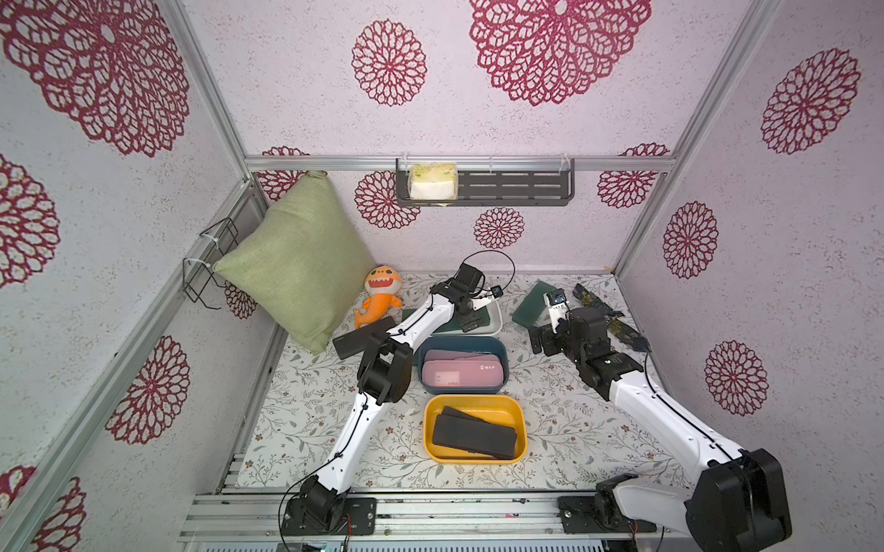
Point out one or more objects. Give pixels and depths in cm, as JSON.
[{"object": "yellow storage box", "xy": [459, 428], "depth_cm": 83.4}, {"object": "green square pillow", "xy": [300, 256], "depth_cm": 59.3}]
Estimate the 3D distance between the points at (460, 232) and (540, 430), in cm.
66.4
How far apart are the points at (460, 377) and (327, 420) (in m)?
0.367
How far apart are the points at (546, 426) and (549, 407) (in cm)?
5.4
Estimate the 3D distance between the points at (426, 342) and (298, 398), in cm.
44.7
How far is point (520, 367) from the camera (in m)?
1.004
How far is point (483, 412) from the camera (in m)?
0.906
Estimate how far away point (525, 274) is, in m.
1.239
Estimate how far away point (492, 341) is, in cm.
97.6
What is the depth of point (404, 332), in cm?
68.0
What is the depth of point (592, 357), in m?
0.636
